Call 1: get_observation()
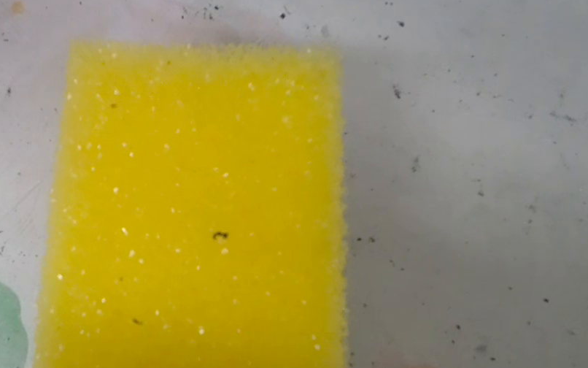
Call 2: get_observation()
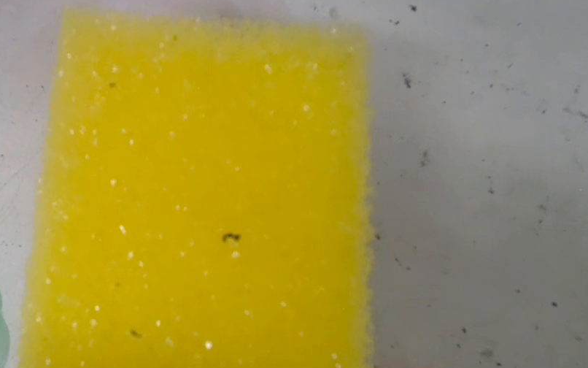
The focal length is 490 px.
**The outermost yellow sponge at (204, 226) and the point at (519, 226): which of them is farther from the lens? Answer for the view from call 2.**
the point at (519, 226)

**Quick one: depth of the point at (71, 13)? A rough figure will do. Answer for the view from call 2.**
19 cm

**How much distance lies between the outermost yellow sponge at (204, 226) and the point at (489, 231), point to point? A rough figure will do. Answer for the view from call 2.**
14 cm

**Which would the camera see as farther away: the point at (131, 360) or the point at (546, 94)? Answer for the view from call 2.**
the point at (546, 94)

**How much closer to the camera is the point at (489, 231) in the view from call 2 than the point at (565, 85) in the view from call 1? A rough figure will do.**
4 cm

